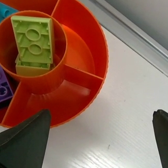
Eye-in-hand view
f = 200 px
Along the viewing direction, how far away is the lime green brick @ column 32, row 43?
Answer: 179 millimeters
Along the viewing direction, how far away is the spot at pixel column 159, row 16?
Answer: 311 millimeters
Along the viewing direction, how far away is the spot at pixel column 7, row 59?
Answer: 200 millimeters
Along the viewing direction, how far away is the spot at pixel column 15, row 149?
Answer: 93 millimeters
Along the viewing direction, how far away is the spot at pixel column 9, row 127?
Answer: 196 millimeters
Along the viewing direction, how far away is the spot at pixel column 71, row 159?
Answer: 278 millimeters
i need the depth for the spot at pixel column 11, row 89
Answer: 202 millimeters
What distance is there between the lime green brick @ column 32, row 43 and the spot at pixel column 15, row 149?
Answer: 108 millimeters
